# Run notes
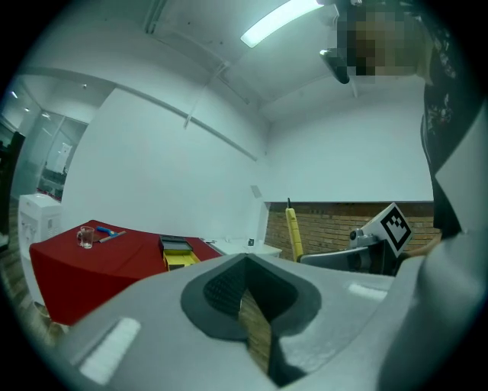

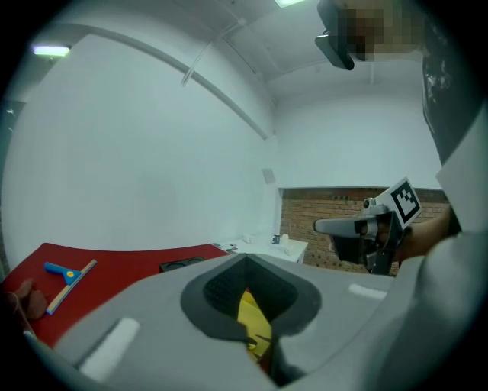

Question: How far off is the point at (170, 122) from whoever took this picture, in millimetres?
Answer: 709

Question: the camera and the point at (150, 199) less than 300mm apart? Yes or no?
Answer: no

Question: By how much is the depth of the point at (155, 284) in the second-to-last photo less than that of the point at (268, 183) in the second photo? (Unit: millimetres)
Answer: 1885

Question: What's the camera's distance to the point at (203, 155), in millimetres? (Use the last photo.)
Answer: 954

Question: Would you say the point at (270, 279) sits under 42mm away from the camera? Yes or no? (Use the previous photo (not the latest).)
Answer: no

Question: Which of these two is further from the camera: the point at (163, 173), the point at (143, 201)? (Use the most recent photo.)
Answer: point at (163, 173)

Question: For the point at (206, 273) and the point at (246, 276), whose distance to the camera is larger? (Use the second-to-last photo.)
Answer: point at (246, 276)

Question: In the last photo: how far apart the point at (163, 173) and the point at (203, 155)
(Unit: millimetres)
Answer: 379

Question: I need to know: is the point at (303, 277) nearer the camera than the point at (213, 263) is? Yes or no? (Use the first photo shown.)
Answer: yes

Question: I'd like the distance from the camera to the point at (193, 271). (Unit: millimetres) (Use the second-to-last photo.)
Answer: 71

